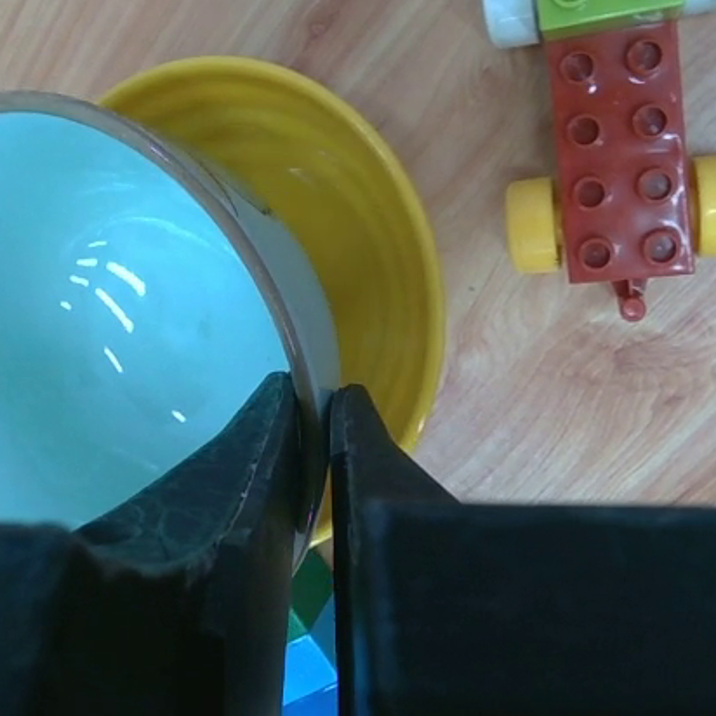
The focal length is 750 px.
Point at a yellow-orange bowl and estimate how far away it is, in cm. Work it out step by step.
Pixel: (237, 106)
Opposite edges: (188, 59), (442, 352)
Size in pixels = √((442 − 188)² + (352 − 59)²) = 388 px
Physical size ≈ 9.7 cm
Distance = focal length × physical size / size in pixels = 750 × 9.7 / 388 = 18.7 cm
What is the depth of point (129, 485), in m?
0.182
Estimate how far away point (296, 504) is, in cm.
9.5
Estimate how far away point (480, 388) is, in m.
0.243
